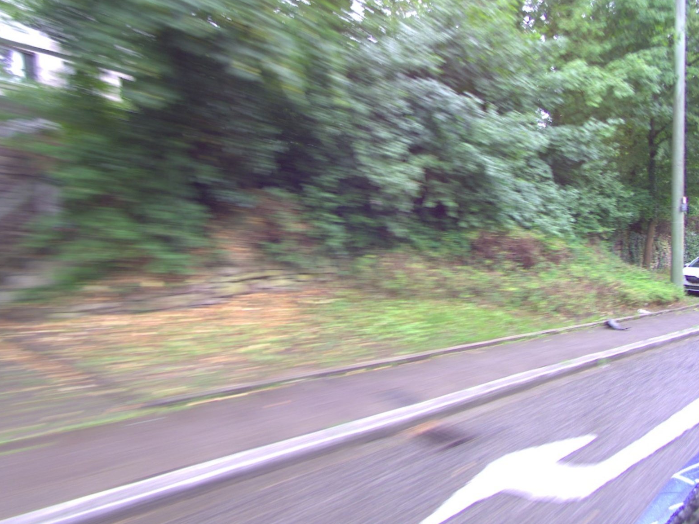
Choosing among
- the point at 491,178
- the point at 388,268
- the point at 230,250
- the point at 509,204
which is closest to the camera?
the point at 230,250

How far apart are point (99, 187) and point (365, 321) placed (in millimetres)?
4206

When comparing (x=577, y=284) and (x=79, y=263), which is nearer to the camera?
(x=79, y=263)

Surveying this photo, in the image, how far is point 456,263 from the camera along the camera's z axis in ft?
31.8

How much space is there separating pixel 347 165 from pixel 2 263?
5.98 m

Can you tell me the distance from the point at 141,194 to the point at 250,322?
232 cm

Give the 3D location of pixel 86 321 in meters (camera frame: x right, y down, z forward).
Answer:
(-3.44, 0.75, 5.69)

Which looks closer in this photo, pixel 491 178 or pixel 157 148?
pixel 157 148

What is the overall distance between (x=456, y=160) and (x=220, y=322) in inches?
258

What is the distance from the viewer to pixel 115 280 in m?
6.25

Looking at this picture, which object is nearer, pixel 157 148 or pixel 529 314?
pixel 157 148

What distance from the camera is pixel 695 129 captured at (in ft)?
56.0

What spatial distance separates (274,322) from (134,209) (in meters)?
2.60

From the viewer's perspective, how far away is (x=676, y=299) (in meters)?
12.9

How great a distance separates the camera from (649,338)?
8015 millimetres

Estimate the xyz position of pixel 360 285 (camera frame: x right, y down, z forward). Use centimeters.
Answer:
(20, 42, 846)

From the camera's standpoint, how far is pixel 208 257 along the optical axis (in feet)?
22.7

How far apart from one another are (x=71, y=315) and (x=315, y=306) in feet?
11.3

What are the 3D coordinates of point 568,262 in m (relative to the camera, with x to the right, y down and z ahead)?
(5.40, 0.00, 11.25)

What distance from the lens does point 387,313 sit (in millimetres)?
7389

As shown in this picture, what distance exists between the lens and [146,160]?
5.88 meters

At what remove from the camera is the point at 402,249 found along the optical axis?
30.5 feet

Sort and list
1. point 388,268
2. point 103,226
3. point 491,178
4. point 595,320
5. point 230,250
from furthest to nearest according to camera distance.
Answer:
point 491,178, point 595,320, point 388,268, point 230,250, point 103,226
